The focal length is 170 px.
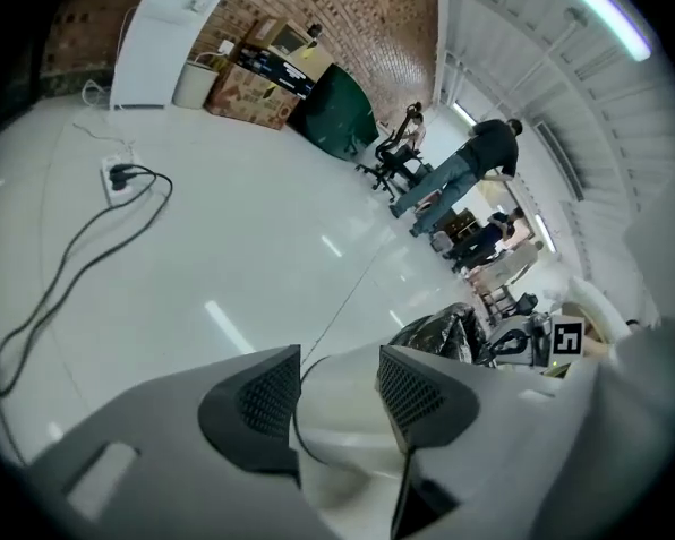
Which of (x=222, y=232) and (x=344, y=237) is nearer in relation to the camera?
(x=222, y=232)

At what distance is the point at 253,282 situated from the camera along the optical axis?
1.207 feet

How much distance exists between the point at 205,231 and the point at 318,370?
0.410m

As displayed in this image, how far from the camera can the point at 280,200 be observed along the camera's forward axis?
1.979ft

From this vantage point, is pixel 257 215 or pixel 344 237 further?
pixel 344 237

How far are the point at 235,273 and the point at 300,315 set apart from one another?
0.595 ft

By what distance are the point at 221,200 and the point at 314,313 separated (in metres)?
0.418

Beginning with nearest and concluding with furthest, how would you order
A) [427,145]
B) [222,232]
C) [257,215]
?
1. [222,232]
2. [257,215]
3. [427,145]

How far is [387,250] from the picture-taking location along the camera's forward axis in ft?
3.410

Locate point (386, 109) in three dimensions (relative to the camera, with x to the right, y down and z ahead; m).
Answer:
(0.910, -2.955, 2.356)

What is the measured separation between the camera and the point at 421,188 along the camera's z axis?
1591mm

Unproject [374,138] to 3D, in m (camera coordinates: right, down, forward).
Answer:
(0.462, -1.641, 1.790)

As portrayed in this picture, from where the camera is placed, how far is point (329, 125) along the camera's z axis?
1.316 metres

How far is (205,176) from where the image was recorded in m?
0.419

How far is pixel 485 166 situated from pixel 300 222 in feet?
6.235

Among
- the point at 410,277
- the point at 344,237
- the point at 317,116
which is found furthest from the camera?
the point at 317,116

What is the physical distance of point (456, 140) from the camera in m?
3.264

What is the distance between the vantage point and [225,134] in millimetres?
609

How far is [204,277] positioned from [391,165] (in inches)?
88.43

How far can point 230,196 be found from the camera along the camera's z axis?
450 millimetres

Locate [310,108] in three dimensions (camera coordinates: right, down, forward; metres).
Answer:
(-0.252, -1.532, 1.232)

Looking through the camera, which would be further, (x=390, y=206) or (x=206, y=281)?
(x=390, y=206)

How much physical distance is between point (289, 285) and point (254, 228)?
0.199m
